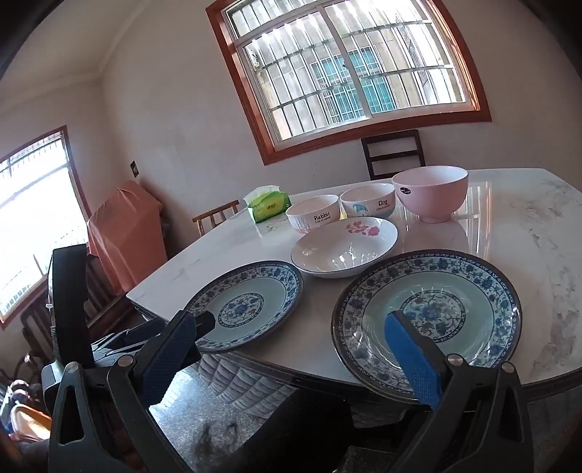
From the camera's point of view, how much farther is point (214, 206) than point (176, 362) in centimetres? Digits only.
184
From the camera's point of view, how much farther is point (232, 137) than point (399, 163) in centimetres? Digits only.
38
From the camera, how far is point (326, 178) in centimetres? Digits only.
138
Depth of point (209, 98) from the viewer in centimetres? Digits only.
139
